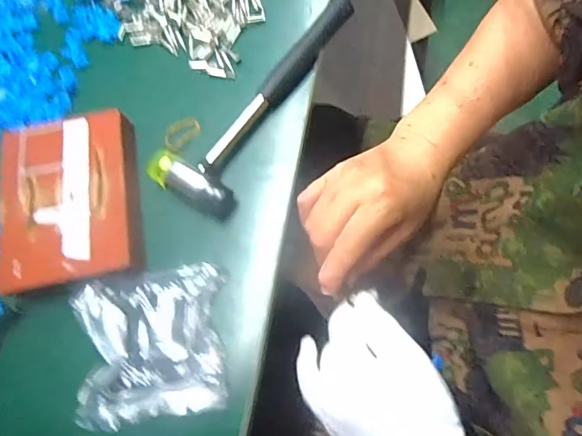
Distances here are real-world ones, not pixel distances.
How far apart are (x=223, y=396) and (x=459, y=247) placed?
0.214 m

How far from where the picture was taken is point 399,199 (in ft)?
1.078

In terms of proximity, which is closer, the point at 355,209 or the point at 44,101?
the point at 355,209

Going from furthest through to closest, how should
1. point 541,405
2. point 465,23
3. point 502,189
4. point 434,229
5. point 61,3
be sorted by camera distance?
point 465,23, point 61,3, point 434,229, point 502,189, point 541,405

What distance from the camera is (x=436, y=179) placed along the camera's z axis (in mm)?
355

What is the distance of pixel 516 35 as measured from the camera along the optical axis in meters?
0.362

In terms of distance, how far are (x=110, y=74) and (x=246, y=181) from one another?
180 mm

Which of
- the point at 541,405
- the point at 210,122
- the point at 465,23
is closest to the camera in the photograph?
the point at 541,405

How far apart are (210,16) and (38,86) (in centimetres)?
17.6

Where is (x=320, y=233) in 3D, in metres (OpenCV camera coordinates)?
(0.024, 0.011, 0.348)

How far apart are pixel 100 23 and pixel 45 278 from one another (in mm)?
260

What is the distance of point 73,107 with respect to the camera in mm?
443

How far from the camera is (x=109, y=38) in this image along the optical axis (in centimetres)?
46.1

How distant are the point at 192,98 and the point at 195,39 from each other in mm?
62

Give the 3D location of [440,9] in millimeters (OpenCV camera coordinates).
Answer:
(464, -647, 1338)

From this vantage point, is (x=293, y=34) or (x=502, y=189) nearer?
(x=502, y=189)

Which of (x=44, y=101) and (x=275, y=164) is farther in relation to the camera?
(x=44, y=101)

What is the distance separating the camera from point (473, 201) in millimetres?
347

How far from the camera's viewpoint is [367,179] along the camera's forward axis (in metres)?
0.337

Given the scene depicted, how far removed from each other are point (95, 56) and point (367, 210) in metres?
0.318

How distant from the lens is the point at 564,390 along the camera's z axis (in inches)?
9.89

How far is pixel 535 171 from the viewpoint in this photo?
0.943 ft

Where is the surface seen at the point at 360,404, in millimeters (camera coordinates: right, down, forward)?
(49, 129, 319)
